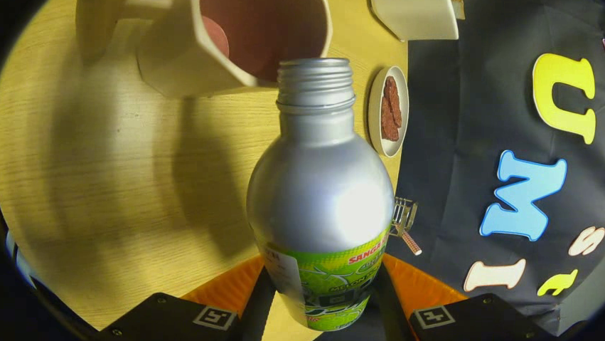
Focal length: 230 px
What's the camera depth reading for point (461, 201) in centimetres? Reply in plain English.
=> 60.3 cm from the camera.
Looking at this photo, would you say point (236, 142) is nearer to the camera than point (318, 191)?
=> no
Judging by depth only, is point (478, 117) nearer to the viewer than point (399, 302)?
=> no
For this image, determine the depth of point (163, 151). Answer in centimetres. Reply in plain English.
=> Around 17.0 cm.
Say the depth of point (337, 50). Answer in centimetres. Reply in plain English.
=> That's 31.2 cm.
